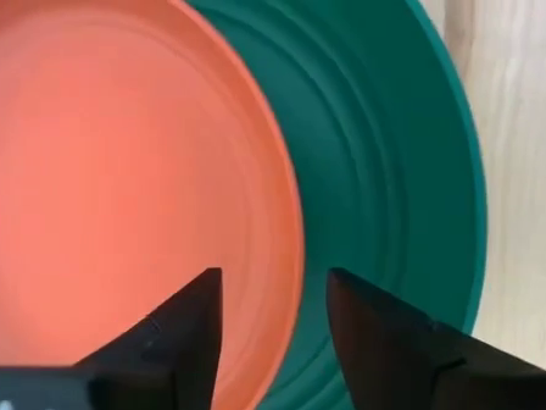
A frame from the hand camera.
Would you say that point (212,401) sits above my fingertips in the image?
No.

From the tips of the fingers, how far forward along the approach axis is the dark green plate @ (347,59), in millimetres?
Approx. 58mm.

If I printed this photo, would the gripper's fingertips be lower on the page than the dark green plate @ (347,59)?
Yes.

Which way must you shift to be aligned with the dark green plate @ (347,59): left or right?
For the dark green plate @ (347,59), it's right.

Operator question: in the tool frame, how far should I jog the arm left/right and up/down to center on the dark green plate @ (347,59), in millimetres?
You'd move 29mm right and 63mm up.

